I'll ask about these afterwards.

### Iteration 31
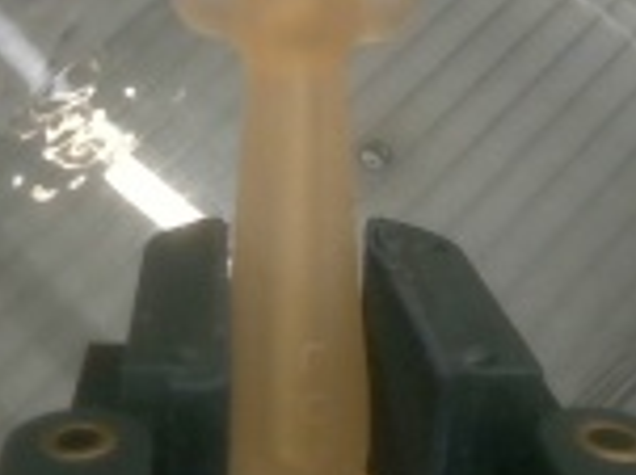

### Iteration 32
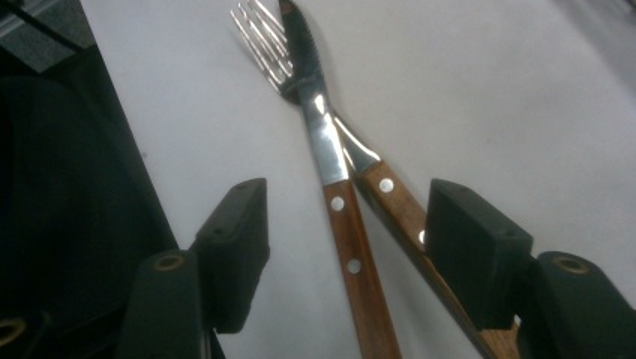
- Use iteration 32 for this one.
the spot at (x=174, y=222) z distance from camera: 16.4 centimeters
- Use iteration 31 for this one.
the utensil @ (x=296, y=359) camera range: 8.1 centimeters
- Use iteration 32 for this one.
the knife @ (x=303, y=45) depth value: 16.1 centimeters
